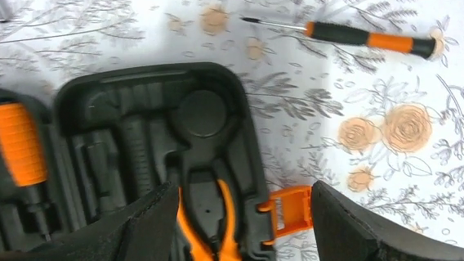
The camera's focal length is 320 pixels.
For the quickest grab of the orange-handled screwdriver @ column 15, row 132, should the gripper parked at the right or left edge of the picture be used?
1. right
2. left
Answer: 2. left
If a laser dot intended for the orange-handled screwdriver @ column 15, row 132 fell on the small screwdriver @ column 319, row 30, would the dot be off to the left or right of where it should be?
1. right
2. left
Answer: 1. right
